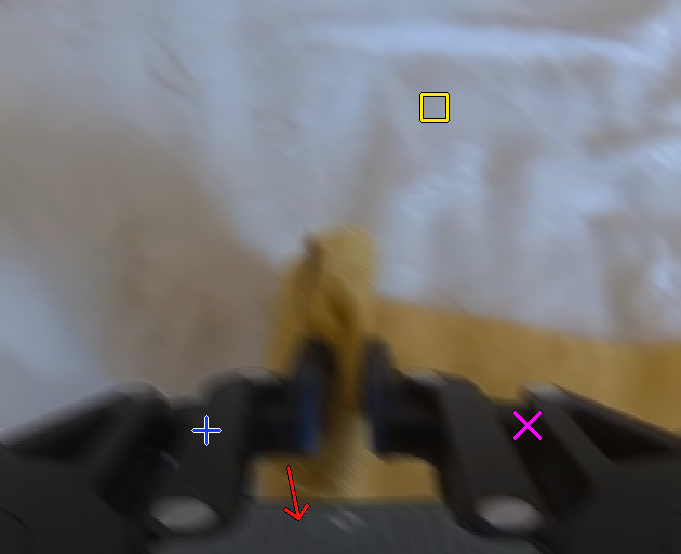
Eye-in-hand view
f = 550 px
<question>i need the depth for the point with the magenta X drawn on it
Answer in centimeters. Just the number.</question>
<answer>9.1</answer>
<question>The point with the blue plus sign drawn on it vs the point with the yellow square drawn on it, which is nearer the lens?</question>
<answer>point with the blue plus sign drawn on it</answer>
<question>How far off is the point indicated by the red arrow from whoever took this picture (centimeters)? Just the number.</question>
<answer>6.4</answer>
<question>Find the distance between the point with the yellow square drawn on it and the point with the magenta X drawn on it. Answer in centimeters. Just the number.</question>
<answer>20.9</answer>
